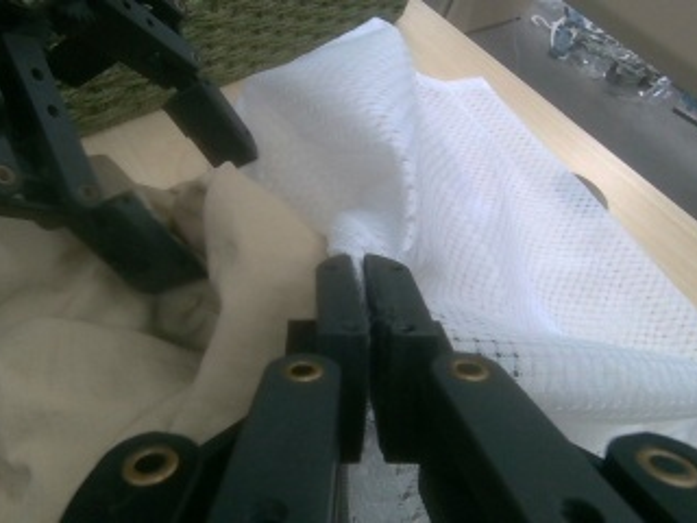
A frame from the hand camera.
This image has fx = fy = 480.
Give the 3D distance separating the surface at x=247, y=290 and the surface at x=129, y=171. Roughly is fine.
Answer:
Approx. 8 inches
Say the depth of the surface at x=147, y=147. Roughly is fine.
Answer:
Approx. 12 inches
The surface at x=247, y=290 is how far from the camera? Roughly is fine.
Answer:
Approx. 4 inches
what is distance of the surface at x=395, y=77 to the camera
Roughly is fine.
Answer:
Approx. 8 inches
